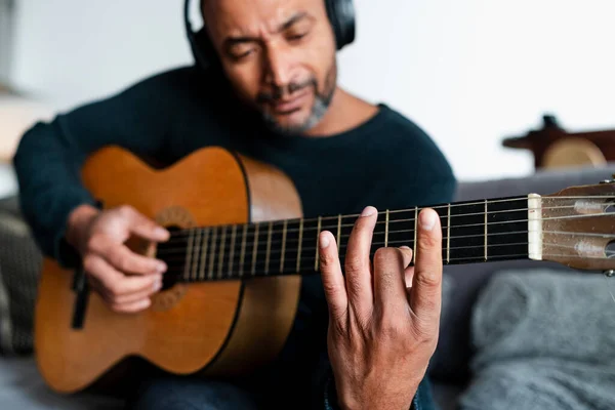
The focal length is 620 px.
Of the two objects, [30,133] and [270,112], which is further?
[30,133]

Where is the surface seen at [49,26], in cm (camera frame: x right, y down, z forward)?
(-126, -88, 304)

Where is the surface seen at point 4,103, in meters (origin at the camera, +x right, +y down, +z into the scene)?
(-1.45, -0.49, 2.96)

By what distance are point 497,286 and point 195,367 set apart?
653 millimetres

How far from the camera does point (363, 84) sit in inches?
69.6

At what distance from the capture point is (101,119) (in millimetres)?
1332

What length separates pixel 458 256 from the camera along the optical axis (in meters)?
0.66

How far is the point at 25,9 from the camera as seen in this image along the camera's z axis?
3088 millimetres

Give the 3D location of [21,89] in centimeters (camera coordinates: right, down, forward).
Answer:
(-138, -56, 298)

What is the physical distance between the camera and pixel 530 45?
1.37 meters

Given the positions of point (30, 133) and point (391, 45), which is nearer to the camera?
point (30, 133)

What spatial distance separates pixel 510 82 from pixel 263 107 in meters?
0.66

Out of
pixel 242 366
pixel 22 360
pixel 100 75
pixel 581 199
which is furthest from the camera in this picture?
pixel 100 75

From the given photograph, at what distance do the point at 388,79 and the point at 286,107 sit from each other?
717 millimetres

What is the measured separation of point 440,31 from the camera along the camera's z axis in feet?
4.77

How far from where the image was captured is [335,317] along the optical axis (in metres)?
0.71

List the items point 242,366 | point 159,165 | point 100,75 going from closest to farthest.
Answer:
point 242,366, point 159,165, point 100,75

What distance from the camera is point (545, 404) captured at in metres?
0.97

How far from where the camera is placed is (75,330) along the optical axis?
1203mm

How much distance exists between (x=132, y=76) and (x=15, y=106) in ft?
2.00

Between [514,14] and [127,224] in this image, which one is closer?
[127,224]

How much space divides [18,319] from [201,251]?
0.89 meters

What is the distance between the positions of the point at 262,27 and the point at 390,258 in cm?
52
